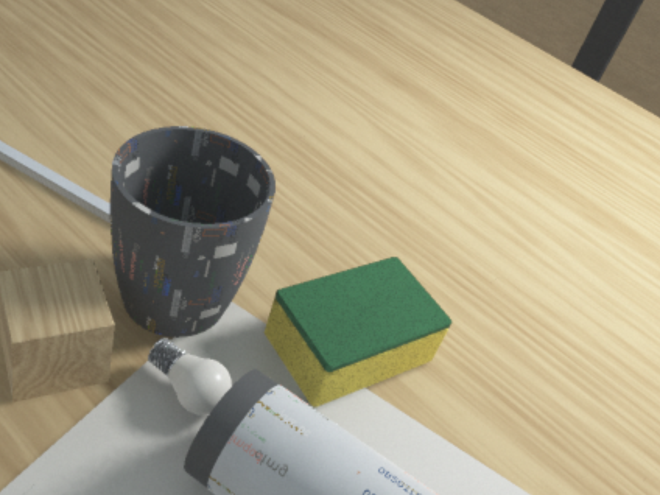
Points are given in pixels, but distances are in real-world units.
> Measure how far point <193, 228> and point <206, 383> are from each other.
Around 9 centimeters
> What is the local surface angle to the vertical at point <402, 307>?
Around 90 deg
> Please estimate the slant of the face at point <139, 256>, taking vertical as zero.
Around 4 deg
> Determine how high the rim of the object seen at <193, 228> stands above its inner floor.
Around 10 centimeters
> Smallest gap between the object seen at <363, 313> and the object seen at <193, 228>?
Around 2 centimeters
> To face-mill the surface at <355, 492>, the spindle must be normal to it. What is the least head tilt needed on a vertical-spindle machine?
Around 16 deg
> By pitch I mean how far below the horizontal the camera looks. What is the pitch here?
Around 41 deg
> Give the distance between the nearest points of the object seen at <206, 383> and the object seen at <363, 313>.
Around 4 centimeters
